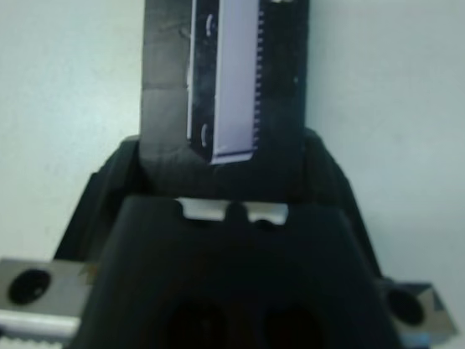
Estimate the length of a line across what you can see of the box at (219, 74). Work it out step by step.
True span ≈ 5.8 cm
Edges: (143, 72), (305, 78)
Span in the image = √((305 - 143)² + (78 - 72)²) = 162 px
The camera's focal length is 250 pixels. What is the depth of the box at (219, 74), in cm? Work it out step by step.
Distance = focal length × true span / span in the image = 250 × 5.8 / 162 = 9.0 cm
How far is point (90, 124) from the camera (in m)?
0.129
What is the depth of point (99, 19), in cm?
13.2
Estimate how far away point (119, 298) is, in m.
0.042
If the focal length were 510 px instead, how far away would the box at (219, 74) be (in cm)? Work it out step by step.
Distance = focal length × true span / span in the image = 510 × 5.8 / 162 = 18.3 cm
